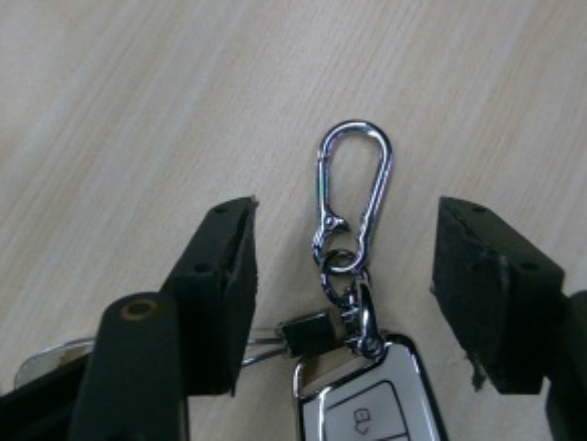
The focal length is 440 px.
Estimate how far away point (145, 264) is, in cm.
13.6
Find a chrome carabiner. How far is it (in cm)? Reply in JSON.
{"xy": [334, 224], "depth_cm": 12.7}
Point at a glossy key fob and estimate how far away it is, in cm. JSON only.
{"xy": [362, 397], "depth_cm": 11.0}
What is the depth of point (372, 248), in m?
0.130
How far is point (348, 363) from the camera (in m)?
0.113
